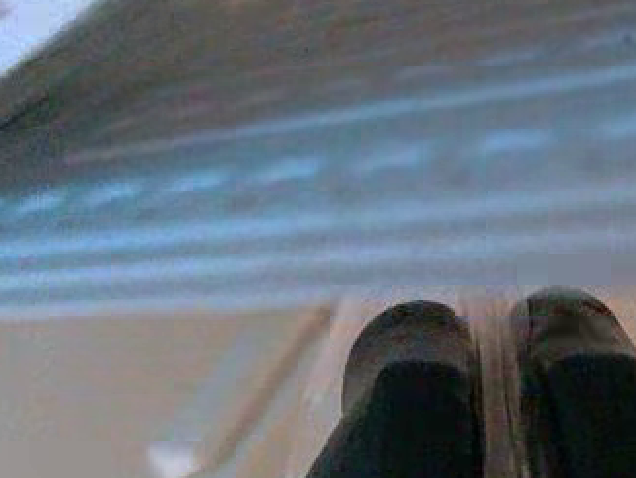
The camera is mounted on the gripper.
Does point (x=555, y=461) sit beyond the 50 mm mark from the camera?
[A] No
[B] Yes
B
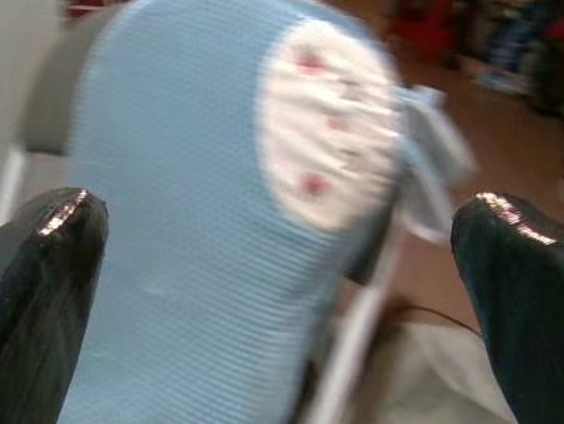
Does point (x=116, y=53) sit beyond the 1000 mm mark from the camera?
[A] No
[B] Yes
A
